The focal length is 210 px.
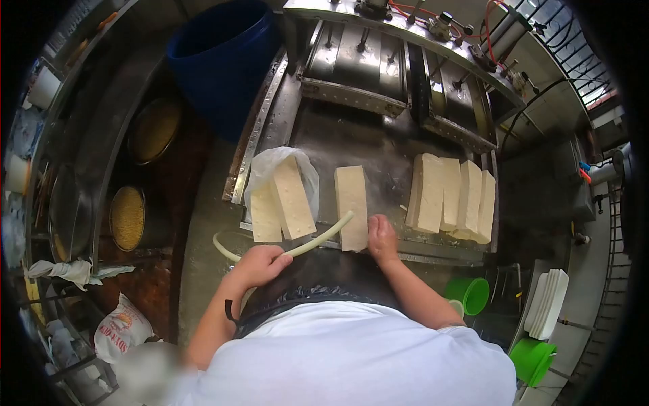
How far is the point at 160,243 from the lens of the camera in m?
1.209

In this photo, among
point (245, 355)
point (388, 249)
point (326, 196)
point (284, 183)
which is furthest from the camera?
point (326, 196)

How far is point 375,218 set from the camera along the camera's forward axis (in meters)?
0.546

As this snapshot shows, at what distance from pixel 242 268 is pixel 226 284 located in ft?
0.163

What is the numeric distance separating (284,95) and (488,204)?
0.811 m

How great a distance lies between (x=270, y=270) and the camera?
0.410 m

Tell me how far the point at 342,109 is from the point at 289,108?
184 millimetres

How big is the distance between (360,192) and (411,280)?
27.0cm

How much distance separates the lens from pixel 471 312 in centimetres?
110.1

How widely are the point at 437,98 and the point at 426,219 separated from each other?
449mm

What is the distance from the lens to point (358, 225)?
565 mm

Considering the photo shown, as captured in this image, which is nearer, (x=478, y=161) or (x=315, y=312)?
(x=315, y=312)

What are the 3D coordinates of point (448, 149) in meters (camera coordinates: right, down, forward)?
(0.516, -0.229, 0.699)

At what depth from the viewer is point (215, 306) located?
0.345m

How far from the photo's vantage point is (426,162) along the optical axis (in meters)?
0.580

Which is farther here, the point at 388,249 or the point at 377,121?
the point at 377,121

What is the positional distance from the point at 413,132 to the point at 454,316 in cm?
63.1

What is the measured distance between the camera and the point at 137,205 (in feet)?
2.908

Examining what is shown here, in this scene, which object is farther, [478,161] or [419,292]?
[478,161]

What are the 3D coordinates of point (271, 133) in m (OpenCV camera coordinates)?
(-0.156, -0.236, 0.629)

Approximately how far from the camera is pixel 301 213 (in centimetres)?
55.8

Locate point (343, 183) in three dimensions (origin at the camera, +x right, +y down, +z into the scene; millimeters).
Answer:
(65, -64, 565)

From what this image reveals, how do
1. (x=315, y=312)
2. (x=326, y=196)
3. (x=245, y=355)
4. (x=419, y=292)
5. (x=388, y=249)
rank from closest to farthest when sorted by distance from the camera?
(x=245, y=355) < (x=315, y=312) < (x=419, y=292) < (x=388, y=249) < (x=326, y=196)
